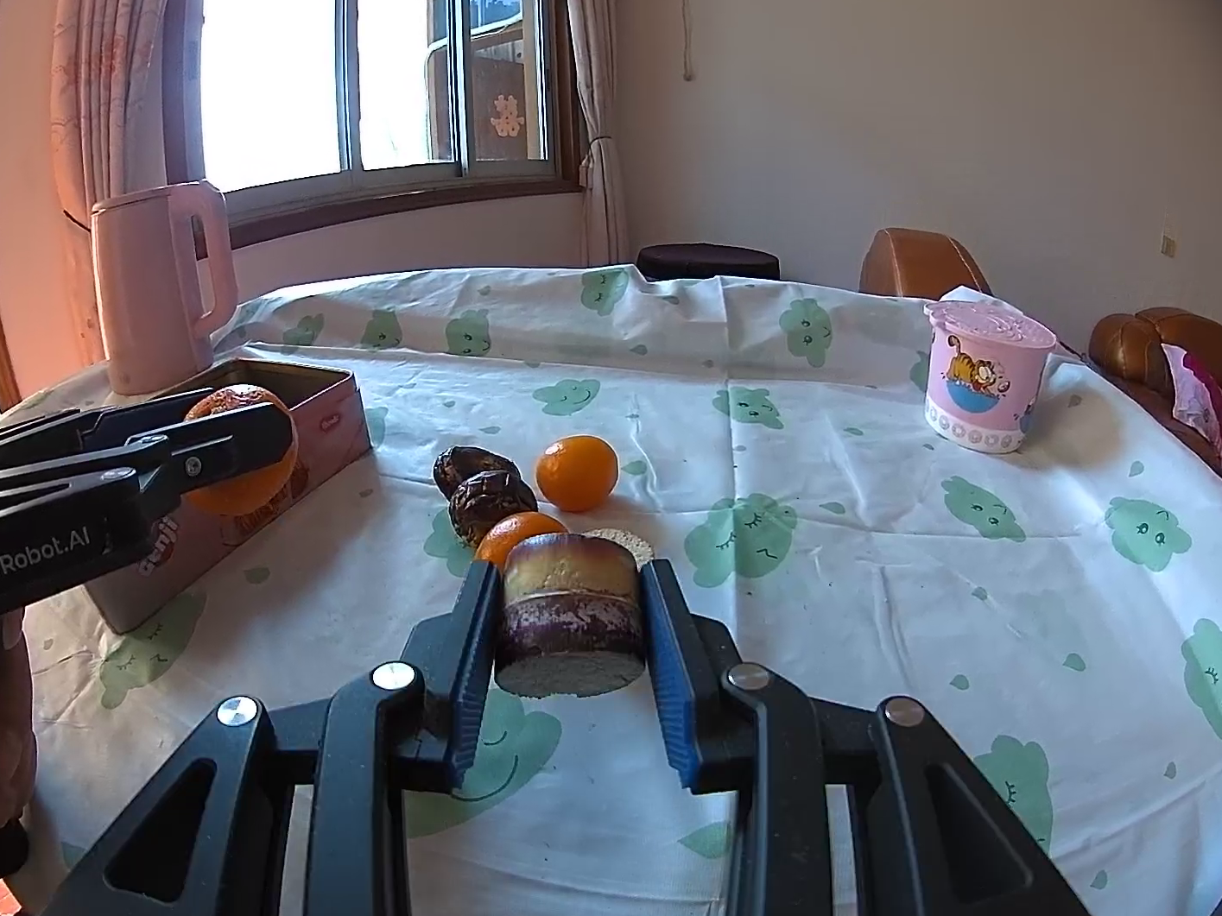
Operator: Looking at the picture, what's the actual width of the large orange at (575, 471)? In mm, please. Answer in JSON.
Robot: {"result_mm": 38}
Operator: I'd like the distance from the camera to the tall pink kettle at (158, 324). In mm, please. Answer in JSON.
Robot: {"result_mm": 427}
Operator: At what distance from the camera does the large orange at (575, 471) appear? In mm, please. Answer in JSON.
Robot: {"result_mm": 241}
